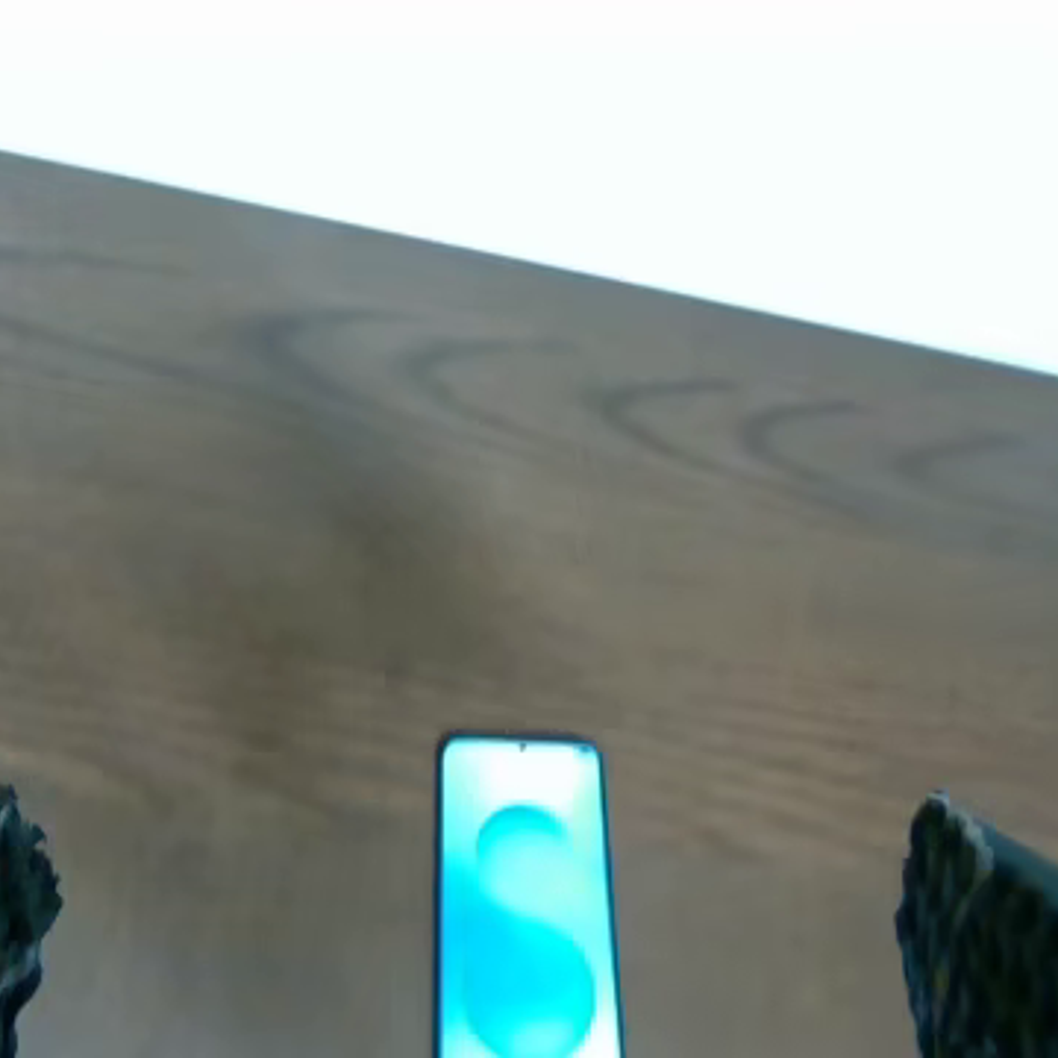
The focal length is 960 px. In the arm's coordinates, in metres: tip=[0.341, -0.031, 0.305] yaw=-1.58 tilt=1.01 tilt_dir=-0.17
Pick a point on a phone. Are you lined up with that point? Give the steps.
Phone: at (527, 997)
Where the gripper would land, going straight down: (275, 1027)
Offset right in the image ≈ 0.098 m
Offset up in the image ≈ 0.013 m
Image right, in the arm's axes = (cos(yaw), sin(yaw)) = (cos(-1.58), sin(-1.58)) = (-0.009, -1.000)
Image up, in the arm's axes = (-sin(yaw), cos(yaw)) = (1.000, -0.009)
Move = offset right × image right + offset up × image up = 0.098 × (-0.009, -1.000) + 0.013 × (1.000, -0.009) = (0.012, -0.098) m
Target = tip + move = (0.341, -0.031) + (0.012, -0.098) = (0.353, -0.129) m
Length of the move = √(0.012² + (-0.098)²) = 0.099 m
Lined up (within 0.02 m)? 0.099 ≥ 0.02, so no
